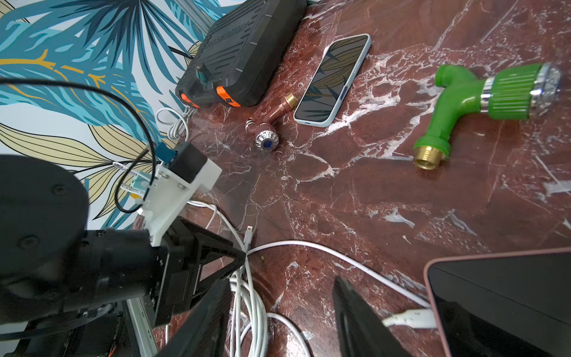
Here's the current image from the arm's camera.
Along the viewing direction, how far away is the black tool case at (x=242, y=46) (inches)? Estimated at 16.1 inches.
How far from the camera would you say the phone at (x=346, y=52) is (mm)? The camera is 315 millimeters from the phone at (x=346, y=52).
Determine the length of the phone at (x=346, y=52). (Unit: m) Looks like 0.154 meters.
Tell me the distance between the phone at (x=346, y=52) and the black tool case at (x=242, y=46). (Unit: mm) My estimate is 212 millimeters.
